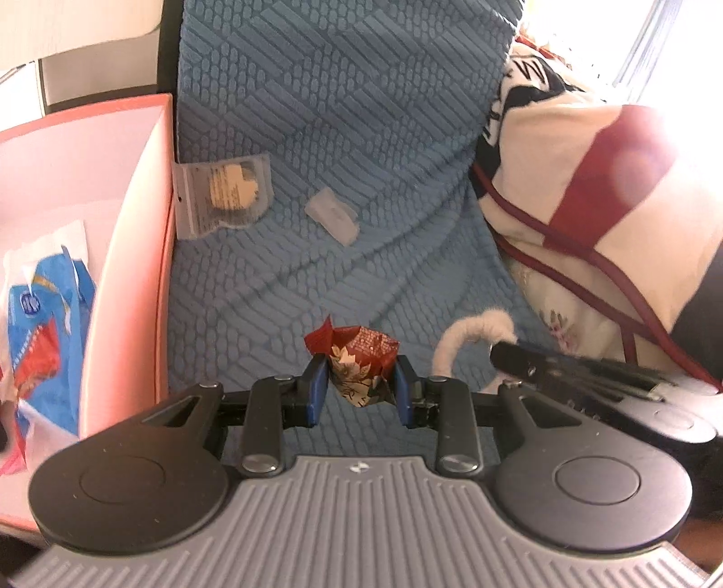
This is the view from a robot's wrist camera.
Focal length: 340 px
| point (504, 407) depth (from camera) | 3.4 in |
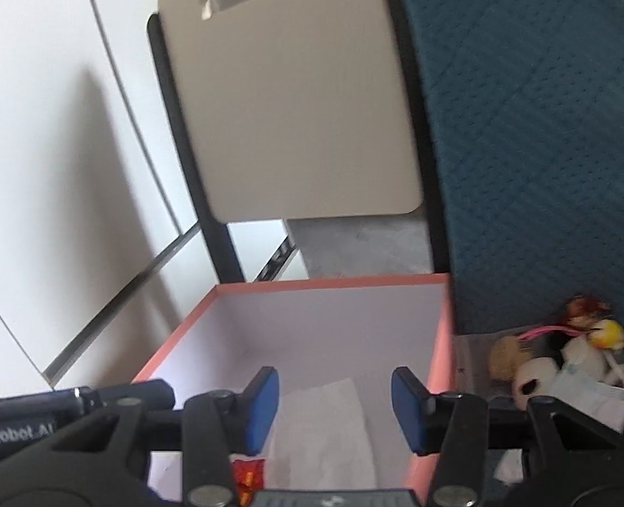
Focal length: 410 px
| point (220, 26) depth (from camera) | 17.3 in |
